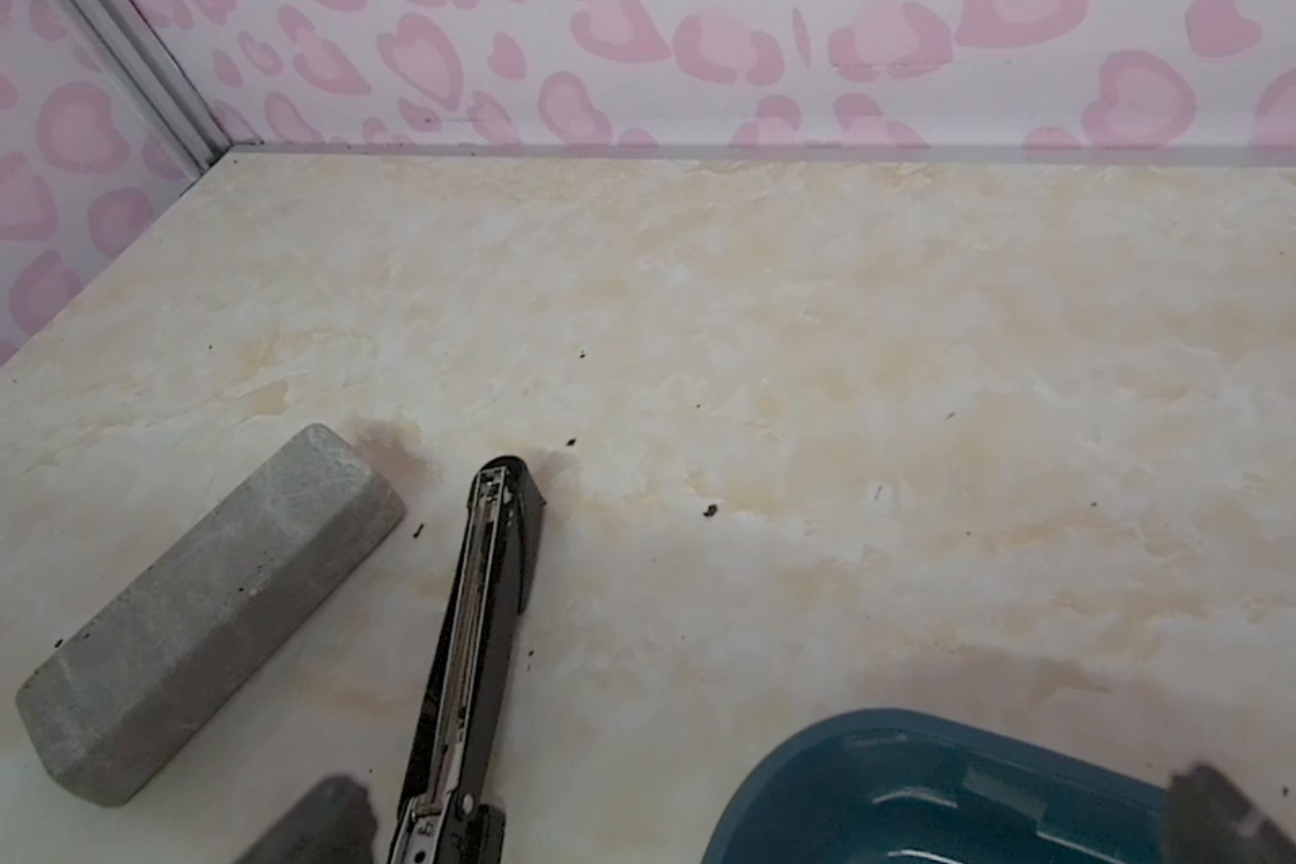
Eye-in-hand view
Before I do anything, I need to know how wide the grey block is. Use a full sentence.
=> To grasp the grey block, the gripper must open about 69 millimetres.
What is the depth value of the grey block? Use a full sentence.
=> In camera coordinates, the grey block has a depth of 390 millimetres.
